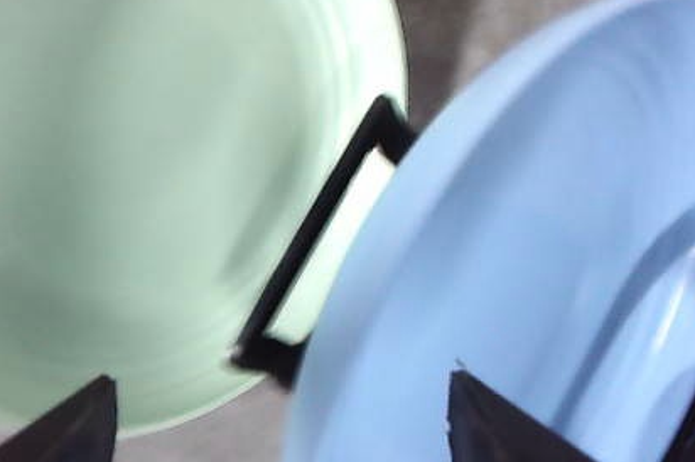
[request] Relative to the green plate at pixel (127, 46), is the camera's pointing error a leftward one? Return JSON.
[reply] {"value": "no"}
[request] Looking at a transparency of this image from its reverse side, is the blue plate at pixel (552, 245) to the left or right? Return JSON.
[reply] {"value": "left"}
